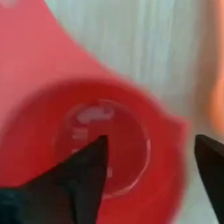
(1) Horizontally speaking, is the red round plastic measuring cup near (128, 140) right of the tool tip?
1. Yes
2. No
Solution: 2. No
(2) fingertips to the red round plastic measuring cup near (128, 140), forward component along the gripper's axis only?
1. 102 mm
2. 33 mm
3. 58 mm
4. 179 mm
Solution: 2. 33 mm
